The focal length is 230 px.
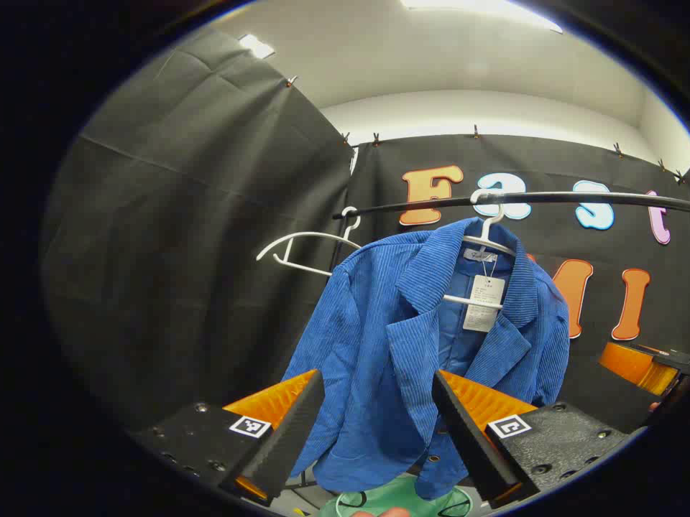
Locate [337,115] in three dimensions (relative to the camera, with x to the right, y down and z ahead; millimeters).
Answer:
(-159, -1782, 2089)

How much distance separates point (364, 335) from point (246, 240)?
572mm

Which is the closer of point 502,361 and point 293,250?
point 502,361

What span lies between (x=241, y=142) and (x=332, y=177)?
1.664 ft

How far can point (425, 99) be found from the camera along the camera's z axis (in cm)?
157.3

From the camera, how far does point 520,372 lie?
0.652 feet

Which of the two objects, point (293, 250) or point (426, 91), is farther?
point (426, 91)

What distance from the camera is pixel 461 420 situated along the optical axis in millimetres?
70

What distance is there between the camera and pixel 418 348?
216 millimetres

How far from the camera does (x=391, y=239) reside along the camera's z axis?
0.976 ft

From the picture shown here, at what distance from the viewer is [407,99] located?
1676 millimetres

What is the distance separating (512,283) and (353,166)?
110.7cm

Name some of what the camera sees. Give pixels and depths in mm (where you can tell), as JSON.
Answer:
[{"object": "dark rail", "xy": [570, 199], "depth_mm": 190}, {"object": "white hanger", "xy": [486, 242]}, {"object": "paper tag", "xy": [481, 319], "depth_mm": 260}, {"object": "blue jacket", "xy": [419, 345], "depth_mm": 217}]

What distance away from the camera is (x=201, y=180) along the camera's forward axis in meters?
0.52

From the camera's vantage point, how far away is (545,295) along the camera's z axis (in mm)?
217

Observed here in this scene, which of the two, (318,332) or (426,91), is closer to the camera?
(318,332)

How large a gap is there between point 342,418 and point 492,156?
1.11 meters

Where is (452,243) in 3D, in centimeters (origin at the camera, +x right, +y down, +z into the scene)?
(12.7, -2.1, 25.1)
